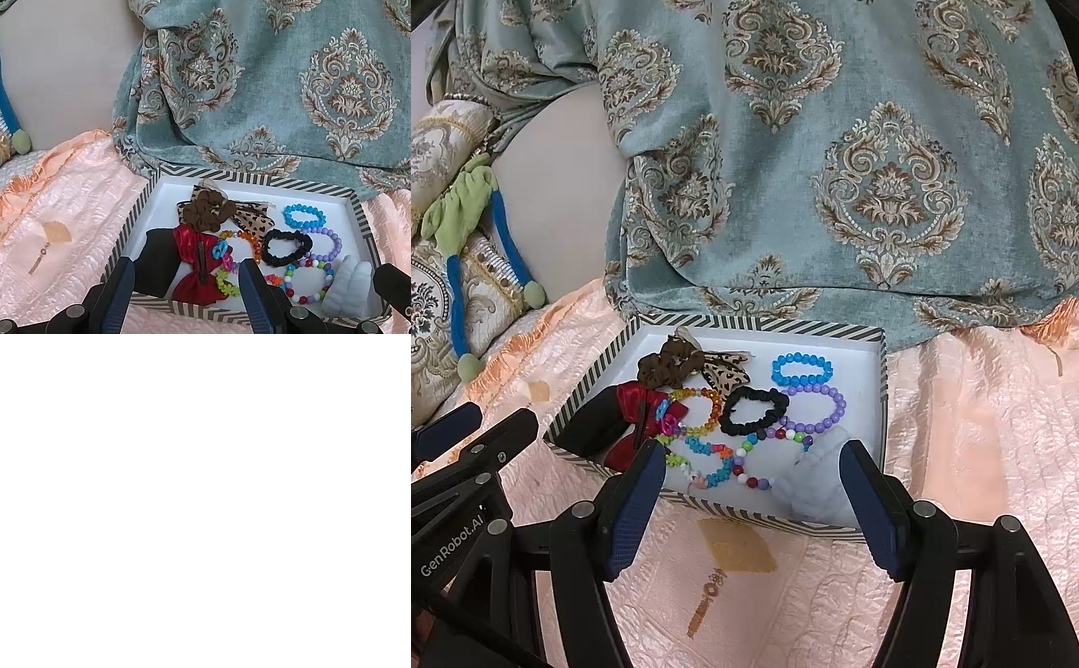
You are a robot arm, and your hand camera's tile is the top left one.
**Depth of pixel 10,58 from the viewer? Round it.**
51 cm.

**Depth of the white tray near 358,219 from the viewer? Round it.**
33 cm.

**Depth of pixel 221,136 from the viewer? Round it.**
49 cm.

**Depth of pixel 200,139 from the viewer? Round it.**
49 cm.

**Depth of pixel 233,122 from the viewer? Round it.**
48 cm.

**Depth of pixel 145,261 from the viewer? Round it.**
24 cm.

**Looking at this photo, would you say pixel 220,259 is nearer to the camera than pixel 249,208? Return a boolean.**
True

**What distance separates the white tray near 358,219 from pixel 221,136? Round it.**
29 cm.

